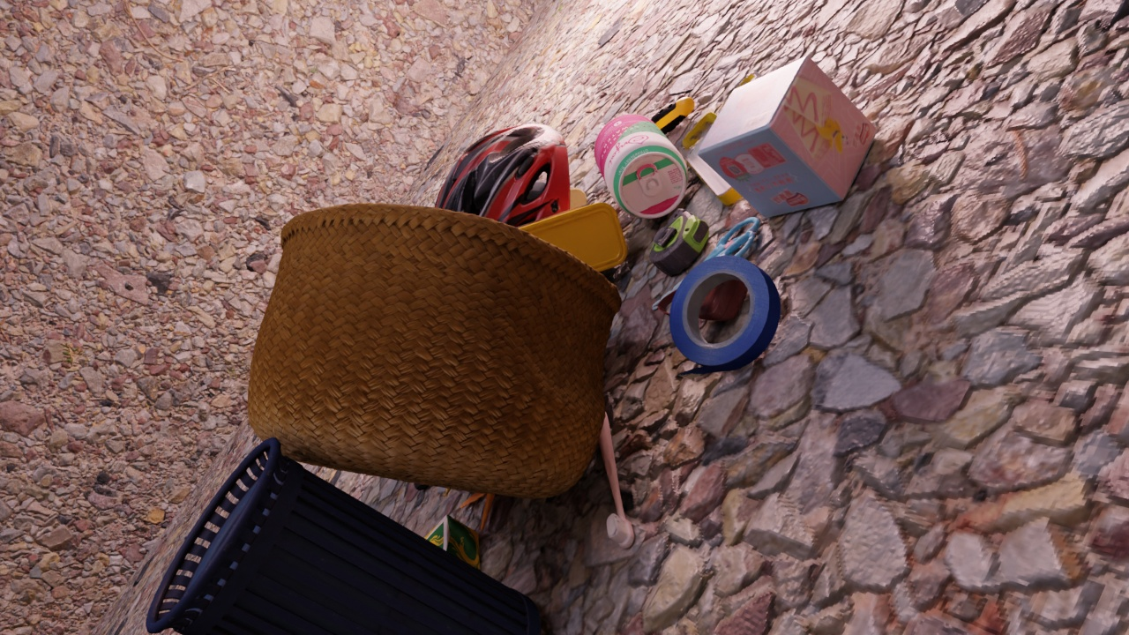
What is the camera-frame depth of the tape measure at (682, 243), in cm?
80.4
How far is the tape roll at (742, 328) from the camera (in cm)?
63.8
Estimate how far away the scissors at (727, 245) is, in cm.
75.7
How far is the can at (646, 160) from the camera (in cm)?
94.1
